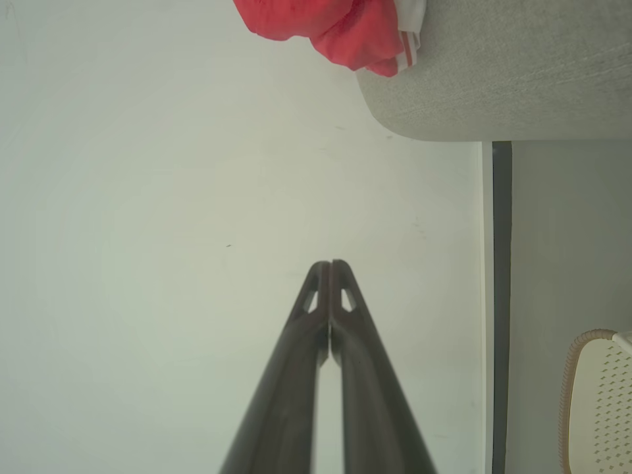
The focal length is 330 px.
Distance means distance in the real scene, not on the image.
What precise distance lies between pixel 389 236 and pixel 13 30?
0.682m

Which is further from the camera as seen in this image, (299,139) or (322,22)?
(299,139)

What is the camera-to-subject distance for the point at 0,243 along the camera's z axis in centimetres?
58.0

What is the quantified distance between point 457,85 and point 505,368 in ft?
2.283

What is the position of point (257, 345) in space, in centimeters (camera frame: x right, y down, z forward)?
(-12.0, 22.4, 65.8)

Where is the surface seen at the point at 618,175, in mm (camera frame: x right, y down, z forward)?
(406, -85, 399)

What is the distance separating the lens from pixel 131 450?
68.6 centimetres

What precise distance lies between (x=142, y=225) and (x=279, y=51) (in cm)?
37.4

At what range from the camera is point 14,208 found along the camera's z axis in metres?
0.570

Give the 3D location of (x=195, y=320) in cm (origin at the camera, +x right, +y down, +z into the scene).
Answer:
(-23.3, 16.3, 63.6)

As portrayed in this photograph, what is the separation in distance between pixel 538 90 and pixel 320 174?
0.447 metres

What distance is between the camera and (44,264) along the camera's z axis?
59.2 centimetres

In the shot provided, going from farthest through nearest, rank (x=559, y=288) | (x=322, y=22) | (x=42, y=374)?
1. (x=42, y=374)
2. (x=559, y=288)
3. (x=322, y=22)

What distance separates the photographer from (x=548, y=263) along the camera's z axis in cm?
53.5

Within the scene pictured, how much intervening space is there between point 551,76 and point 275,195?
1.586ft

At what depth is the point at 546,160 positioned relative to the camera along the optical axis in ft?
1.687

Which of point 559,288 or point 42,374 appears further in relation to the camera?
point 42,374

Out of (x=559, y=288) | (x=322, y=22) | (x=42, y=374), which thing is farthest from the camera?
(x=42, y=374)

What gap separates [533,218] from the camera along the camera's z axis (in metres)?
0.559

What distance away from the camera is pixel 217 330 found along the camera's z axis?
0.644 m

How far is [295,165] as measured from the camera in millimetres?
591

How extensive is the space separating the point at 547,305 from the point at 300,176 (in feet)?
1.664
